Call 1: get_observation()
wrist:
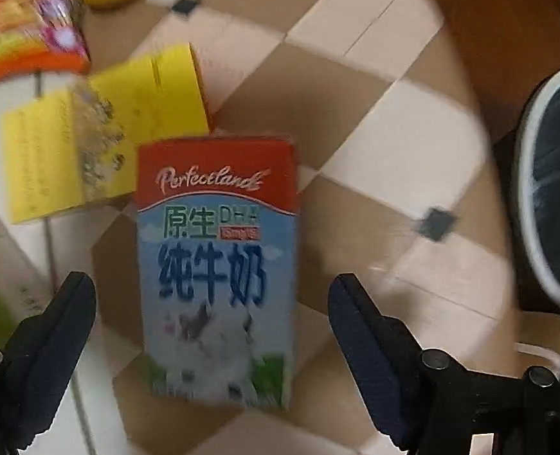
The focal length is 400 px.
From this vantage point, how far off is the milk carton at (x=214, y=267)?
From where the picture was taken, the milk carton at (x=214, y=267) is about 10.3 centimeters away.
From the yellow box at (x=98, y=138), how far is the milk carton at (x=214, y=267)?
Measured point to point, the yellow box at (x=98, y=138) and the milk carton at (x=214, y=267) are 8.9 centimeters apart.
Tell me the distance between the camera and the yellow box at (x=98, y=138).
From where the picture was taken, the yellow box at (x=98, y=138) is about 15.0 centimeters away.
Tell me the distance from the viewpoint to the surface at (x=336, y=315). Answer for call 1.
The estimated depth of the surface at (x=336, y=315) from the camera is 11.2 centimeters.
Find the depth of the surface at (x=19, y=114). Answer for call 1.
Relative to the camera, the surface at (x=19, y=114) sits at a depth of 15.3 centimeters.
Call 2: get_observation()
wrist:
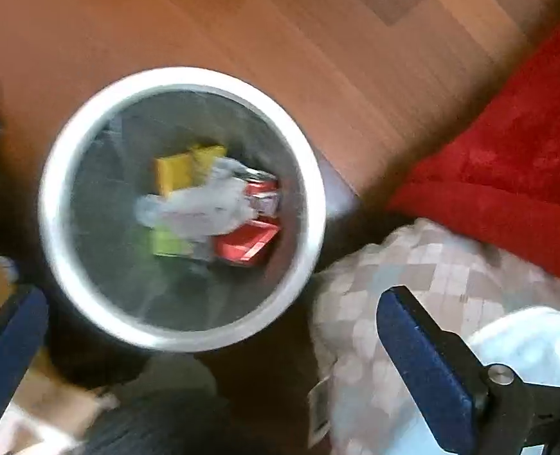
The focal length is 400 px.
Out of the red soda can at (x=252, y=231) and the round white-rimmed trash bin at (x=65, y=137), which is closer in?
Between the red soda can at (x=252, y=231) and the round white-rimmed trash bin at (x=65, y=137), the lens is nearest to the round white-rimmed trash bin.
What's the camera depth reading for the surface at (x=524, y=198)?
As far as I can tell, the surface at (x=524, y=198) is 25.8 centimeters from the camera.
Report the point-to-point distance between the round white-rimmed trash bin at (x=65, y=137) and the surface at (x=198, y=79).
The segment joining the round white-rimmed trash bin at (x=65, y=137) and the surface at (x=198, y=79) has a length of 13.2 centimeters.
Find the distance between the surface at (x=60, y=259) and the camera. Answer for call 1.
The depth of the surface at (x=60, y=259) is 16.4 centimeters.
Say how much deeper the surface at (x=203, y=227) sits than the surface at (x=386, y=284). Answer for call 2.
The distance from the camera to the surface at (x=203, y=227) minus the distance to the surface at (x=386, y=284) comes out to 16.2 centimeters.
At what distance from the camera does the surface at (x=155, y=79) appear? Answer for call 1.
The surface at (x=155, y=79) appears at a camera distance of 15.0 centimeters.
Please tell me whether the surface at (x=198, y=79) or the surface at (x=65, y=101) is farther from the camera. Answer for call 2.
Of the pair the surface at (x=198, y=79) and the surface at (x=65, y=101), the one farther out is the surface at (x=65, y=101).
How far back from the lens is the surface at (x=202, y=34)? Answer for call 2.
Relative to the camera, the surface at (x=202, y=34) sits at a depth of 59.1 centimeters.
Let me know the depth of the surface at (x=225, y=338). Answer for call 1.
The scene depth at the surface at (x=225, y=338) is 10.3 centimeters.
